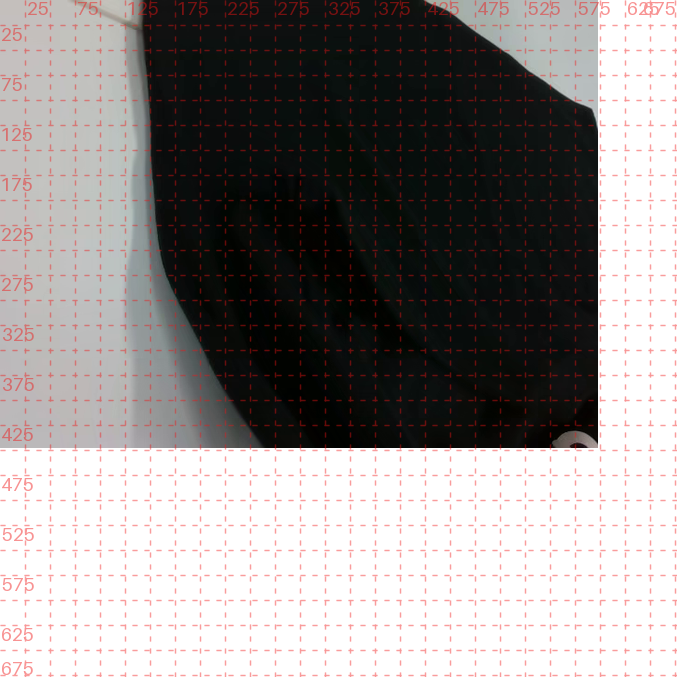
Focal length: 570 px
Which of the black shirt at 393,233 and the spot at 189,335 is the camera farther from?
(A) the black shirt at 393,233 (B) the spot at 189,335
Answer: A
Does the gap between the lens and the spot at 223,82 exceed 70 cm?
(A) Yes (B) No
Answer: B
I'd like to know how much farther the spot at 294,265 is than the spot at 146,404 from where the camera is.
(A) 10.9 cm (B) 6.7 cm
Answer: B
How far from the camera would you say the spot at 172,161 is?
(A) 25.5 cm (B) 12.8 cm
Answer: A
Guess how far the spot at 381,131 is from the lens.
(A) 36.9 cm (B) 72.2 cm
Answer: A
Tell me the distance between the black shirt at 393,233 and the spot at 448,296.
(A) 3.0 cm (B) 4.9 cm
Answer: B
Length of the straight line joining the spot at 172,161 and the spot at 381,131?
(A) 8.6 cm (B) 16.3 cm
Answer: B
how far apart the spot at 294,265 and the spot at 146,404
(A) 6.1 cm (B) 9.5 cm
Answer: B
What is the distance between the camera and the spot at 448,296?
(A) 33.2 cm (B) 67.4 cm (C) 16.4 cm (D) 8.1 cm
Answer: A
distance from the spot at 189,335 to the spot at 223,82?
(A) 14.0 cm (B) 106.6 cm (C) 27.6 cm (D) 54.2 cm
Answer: A
